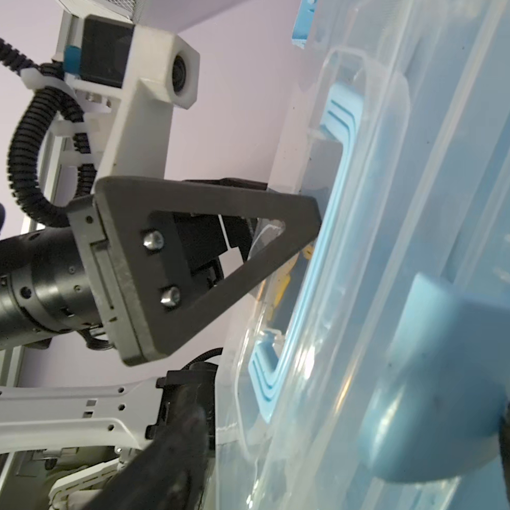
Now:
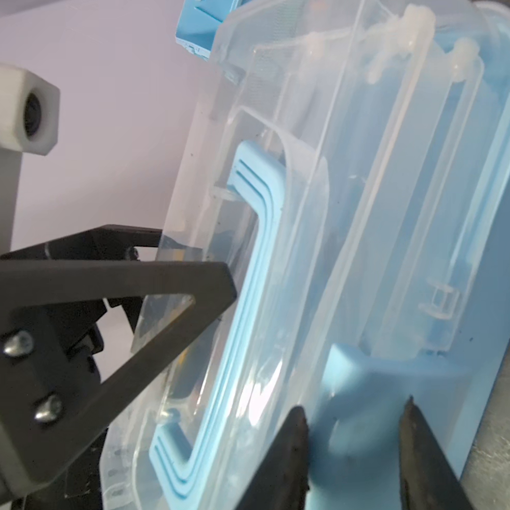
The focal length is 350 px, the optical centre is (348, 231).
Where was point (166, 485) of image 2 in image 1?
[258, 391]
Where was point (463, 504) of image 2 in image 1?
on the gripper
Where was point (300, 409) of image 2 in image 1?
moved
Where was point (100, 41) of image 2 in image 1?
[233, 51]
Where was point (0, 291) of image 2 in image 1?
[145, 194]
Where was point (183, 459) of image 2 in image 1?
[271, 369]
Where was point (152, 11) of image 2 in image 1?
[274, 19]
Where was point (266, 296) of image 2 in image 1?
[341, 209]
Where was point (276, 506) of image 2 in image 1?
on the gripper
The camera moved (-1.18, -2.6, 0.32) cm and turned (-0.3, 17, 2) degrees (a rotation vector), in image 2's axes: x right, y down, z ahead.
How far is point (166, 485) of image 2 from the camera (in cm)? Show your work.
Match in image 1: (258, 391)
Lens distortion: small, but non-square pixels can throw off triangulation
Depth: about 15.3 cm
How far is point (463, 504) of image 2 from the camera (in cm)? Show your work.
Match in image 1: it moves with the camera, so can't triangulate
Depth: about 6.6 cm
